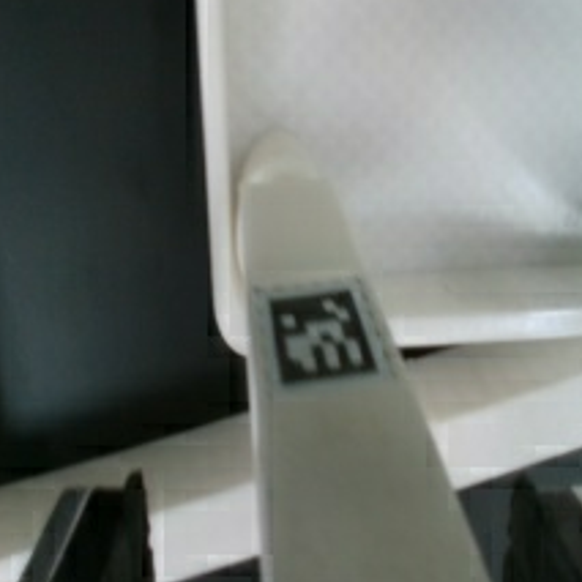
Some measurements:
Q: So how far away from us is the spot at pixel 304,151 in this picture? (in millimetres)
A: 173 millimetres
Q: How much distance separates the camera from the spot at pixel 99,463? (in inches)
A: 7.5 inches
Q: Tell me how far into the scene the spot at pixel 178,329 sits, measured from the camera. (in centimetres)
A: 18.7 centimetres
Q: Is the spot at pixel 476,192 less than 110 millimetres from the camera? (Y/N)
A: N
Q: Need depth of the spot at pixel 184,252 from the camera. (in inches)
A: 7.1 inches
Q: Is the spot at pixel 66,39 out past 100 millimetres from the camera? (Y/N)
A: Y
